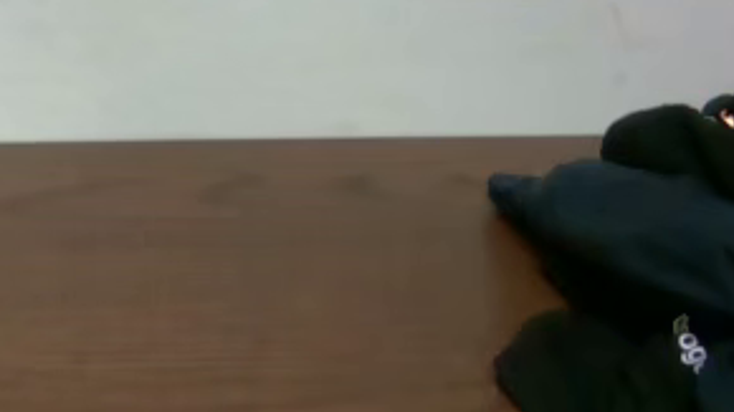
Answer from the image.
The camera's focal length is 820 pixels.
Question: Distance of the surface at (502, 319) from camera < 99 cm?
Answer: yes

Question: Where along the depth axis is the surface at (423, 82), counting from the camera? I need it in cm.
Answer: 62.5

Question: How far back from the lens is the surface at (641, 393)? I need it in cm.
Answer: 35.4

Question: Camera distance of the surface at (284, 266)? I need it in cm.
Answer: 46.1

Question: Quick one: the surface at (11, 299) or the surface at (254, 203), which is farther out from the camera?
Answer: surface at (254, 203)

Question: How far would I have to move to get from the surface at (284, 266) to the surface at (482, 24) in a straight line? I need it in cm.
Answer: 25.3

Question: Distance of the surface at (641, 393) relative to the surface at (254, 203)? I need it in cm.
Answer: 26.2

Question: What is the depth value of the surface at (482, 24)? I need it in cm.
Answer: 61.3

